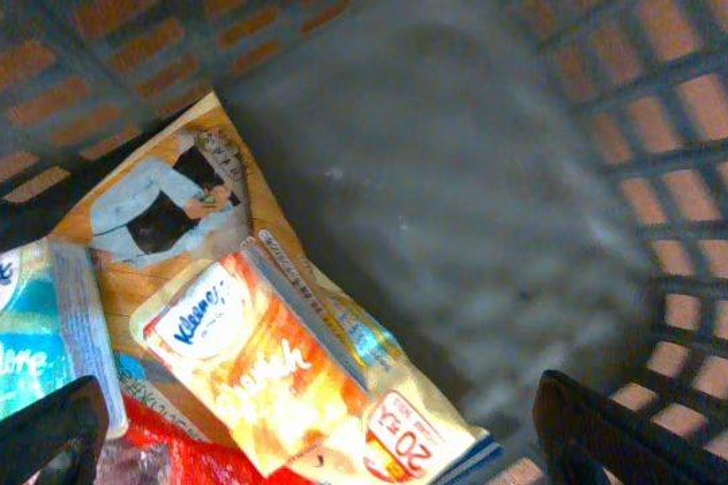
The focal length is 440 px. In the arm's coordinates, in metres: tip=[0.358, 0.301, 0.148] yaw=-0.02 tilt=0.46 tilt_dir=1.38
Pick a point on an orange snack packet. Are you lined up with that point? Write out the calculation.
Orange snack packet: pixel (295, 357)
Where the gripper would land: (305, 336)
Offset right in the picture: about -0.004 m
Offset up in the picture: about -0.008 m
Picture right, in the arm's axes = (cos(yaw), sin(yaw)) = (cos(-0.02), sin(-0.02)) = (1.000, -0.020)
Picture up, in the arm's axes = (-sin(yaw), cos(yaw)) = (0.020, 1.000)
Move = offset right * picture right + offset up * picture up = -0.004 * (1.000, -0.020) + (-0.008) * (0.020, 1.000) = (-0.004, -0.008) m
New position = tip + move = (0.358, 0.301) + (-0.004, -0.008) = (0.354, 0.293) m
Distance to move = sqrt((-0.004)^2 + (-0.008)^2) = 0.009 m
Lined up (within 0.02 m)? 0.009 < 0.02, so yes
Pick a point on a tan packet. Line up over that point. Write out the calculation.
Tan packet: pixel (169, 189)
Where the gripper would land: (305, 336)
Offset right in the picture: about -0.056 m
Offset up in the picture: about 0.055 m
Picture right, in the arm's axes = (cos(yaw), sin(yaw)) = (cos(-0.02), sin(-0.02)) = (1.000, -0.020)
Picture up, in the arm's axes = (-sin(yaw), cos(yaw)) = (0.020, 1.000)
Move = offset right * picture right + offset up * picture up = -0.056 * (1.000, -0.020) + 0.055 * (0.020, 1.000) = (-0.055, 0.056) m
New position = tip + move = (0.358, 0.301) + (-0.055, 0.056) = (0.303, 0.357) m
Distance to move = sqrt((-0.055)^2 + 0.056^2) = 0.078 m
Lined up before moving (within 0.02 m)? 0.078 >= 0.02, so no
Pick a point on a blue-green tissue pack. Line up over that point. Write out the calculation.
Blue-green tissue pack: pixel (6, 336)
Where the gripper would land: (305, 336)
Offset right in the picture: about -0.101 m
Offset up in the picture: about 0.000 m
Picture right, in the arm's axes = (cos(yaw), sin(yaw)) = (cos(-0.02), sin(-0.02)) = (1.000, -0.020)
Picture up, in the arm's axes = (-sin(yaw), cos(yaw)) = (0.020, 1.000)
Move = offset right * picture right + offset up * picture up = -0.101 * (1.000, -0.020) + 0.000 * (0.020, 1.000) = (-0.101, 0.002) m
New position = tip + move = (0.358, 0.301) + (-0.101, 0.002) = (0.257, 0.303) m
Distance to move = sqrt((-0.101)^2 + 0.002^2) = 0.101 m
Lined up before moving (within 0.02 m)? 0.101 >= 0.02, so no
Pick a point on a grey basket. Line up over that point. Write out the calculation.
Grey basket: pixel (678, 160)
Where the gripper would land: (305, 336)
Offset right in the picture: about 0.160 m
Offset up in the picture: about 0.070 m
Picture right, in the arm's axes = (cos(yaw), sin(yaw)) = (cos(-0.02), sin(-0.02)) = (1.000, -0.020)
Picture up, in the arm's axes = (-sin(yaw), cos(yaw)) = (0.020, 1.000)
Move = offset right * picture right + offset up * picture up = 0.160 * (1.000, -0.020) + 0.070 * (0.020, 1.000) = (0.161, 0.067) m
New position = tip + move = (0.358, 0.301) + (0.161, 0.067) = (0.519, 0.368) m
Distance to move = sqrt(0.161^2 + 0.067^2) = 0.174 m
Lined up before moving (within 0.02 m)? 0.174 >= 0.02, so no
